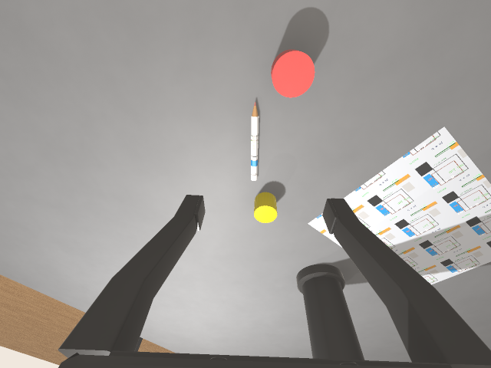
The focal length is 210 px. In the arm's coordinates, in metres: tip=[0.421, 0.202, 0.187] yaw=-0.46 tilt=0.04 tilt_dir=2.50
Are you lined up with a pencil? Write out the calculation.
Pencil: at (254, 143)
Spot straight below the gripper: (263, 128)
Error right in the image ≈ -0.010 m
Error up in the image ≈ -0.017 m
Image right, in the arm's axes = (cos(yaw), sin(yaw)) = (cos(-0.46), sin(-0.46)) = (0.896, -0.444)
Image up, in the arm's axes = (-sin(yaw), cos(yaw)) = (0.444, 0.896)
Move = error right × image right + error up × image up = -0.010 × (0.896, -0.444) + (-0.017) × (0.444, 0.896) = (-0.017, -0.011) m
Target = tip + move = (0.421, 0.202) + (-0.017, -0.011) = (0.404, 0.191) m
Length of the move = √((-0.017)² + (-0.011)²) = 0.02025 m
Lined up (within 0.02 m)? 0.02025 ≥ 0.02, so no
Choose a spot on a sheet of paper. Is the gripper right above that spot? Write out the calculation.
Sheet of paper: at (428, 209)
Spot straight below the gripper: (263, 128)
Error right in the image ≈ 0.250 m
Error up in the image ≈ -0.116 m
Image right, in the arm's axes = (cos(yaw), sin(yaw)) = (cos(-0.46), sin(-0.46)) = (0.896, -0.444)
Image up, in the arm's axes = (-sin(yaw), cos(yaw)) = (0.444, 0.896)
Move = error right × image right + error up × image up = 0.250 × (0.896, -0.444) + (-0.116) × (0.444, 0.896) = (0.172, -0.215) m
Target = tip + move = (0.421, 0.202) + (0.172, -0.215) = (0.593, -0.013) m
Length of the move = √(0.172² + (-0.215)²) = 0.275 m
Lined up (within 0.02 m)? 0.275 ≥ 0.02, so no
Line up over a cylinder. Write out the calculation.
Cylinder: at (292, 73)
Spot straight below the gripper: (263, 128)
Error right in the image ≈ 0.023 m
Error up in the image ≈ 0.065 m
Image right, in the arm's axes = (cos(yaw), sin(yaw)) = (cos(-0.46), sin(-0.46)) = (0.896, -0.444)
Image up, in the arm's axes = (-sin(yaw), cos(yaw)) = (0.444, 0.896)
Move = error right × image right + error up × image up = 0.023 × (0.896, -0.444) + 0.065 × (0.444, 0.896) = (0.049, 0.048) m
Target = tip + move = (0.421, 0.202) + (0.049, 0.048) = (0.470, 0.250) m
Length of the move = √(0.049² + 0.048²) = 0.069 m
Already lined up (within 0.02 m)? 0.069 ≥ 0.02, so no
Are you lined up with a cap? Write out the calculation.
Cap: at (265, 208)
Spot straight below the gripper: (263, 128)
Error right in the image ≈ 0.009 m
Error up in the image ≈ -0.102 m
Image right, in the arm's axes = (cos(yaw), sin(yaw)) = (cos(-0.46), sin(-0.46)) = (0.896, -0.444)
Image up, in the arm's axes = (-sin(yaw), cos(yaw)) = (0.444, 0.896)
Move = error right × image right + error up × image up = 0.009 × (0.896, -0.444) + (-0.102) × (0.444, 0.896) = (-0.037, -0.095) m
Target = tip + move = (0.421, 0.202) + (-0.037, -0.095) = (0.384, 0.107) m
Length of the move = √((-0.037)² + (-0.095)²) = 0.102 m
Lined up (within 0.02 m)? 0.102 ≥ 0.02, so no
